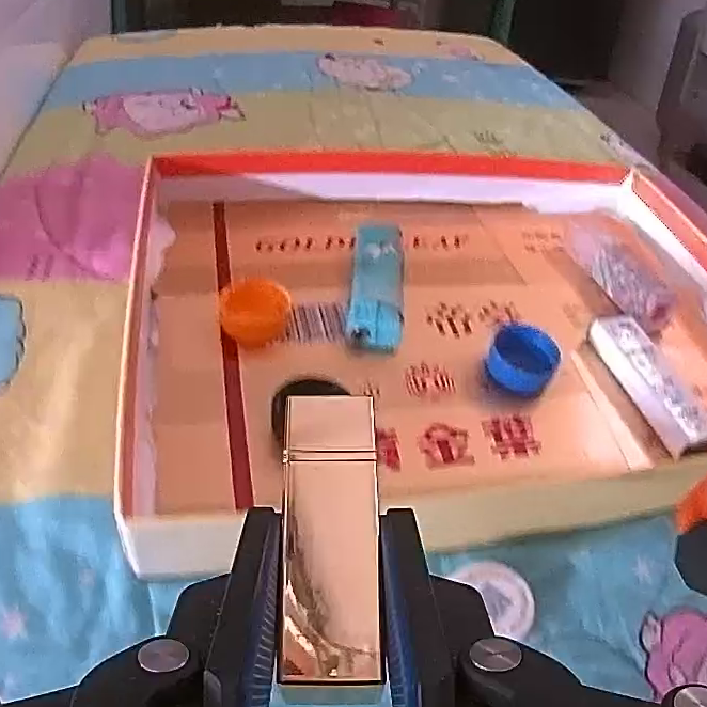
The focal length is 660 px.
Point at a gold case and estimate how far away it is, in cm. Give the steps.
Position in the image: (329, 545)
Opposite edges: (284, 538), (378, 537)
Apparent size = sqrt((378 - 284)^2 + (538 - 537)^2) = 94 px
Actual size ≈ 1.7 cm
Depth = focal length * actual size / apparent size = 660 * 1.7 / 94 = 11.9 cm
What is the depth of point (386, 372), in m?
0.266
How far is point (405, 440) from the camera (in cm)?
24.2
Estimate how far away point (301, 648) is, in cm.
10.4
